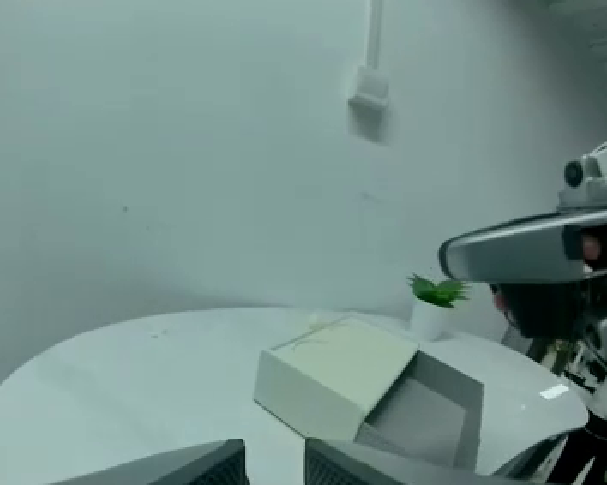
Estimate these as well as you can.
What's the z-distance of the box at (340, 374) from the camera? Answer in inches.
10.9 inches
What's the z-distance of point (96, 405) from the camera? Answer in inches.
8.5 inches
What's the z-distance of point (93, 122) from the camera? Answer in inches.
18.4 inches
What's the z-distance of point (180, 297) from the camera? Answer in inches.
22.8 inches
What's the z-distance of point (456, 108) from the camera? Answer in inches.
30.2 inches
